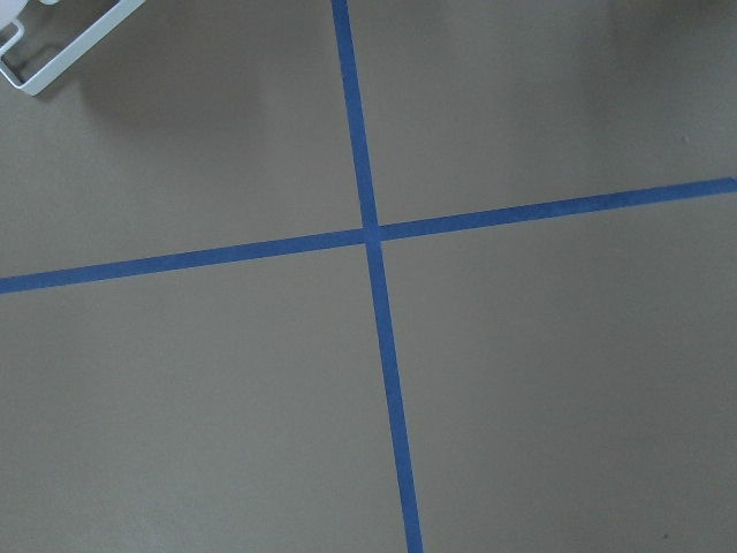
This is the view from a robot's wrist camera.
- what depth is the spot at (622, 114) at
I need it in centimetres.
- It's about 33.9cm away.
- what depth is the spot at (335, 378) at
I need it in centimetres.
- It's about 34.4cm away.
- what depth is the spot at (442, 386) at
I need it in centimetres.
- It's about 34.3cm away.
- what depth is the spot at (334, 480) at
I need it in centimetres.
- It's about 34.5cm away.
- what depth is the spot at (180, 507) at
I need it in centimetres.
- It's about 34.6cm away.
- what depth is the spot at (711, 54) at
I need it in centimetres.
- It's about 33.8cm away.
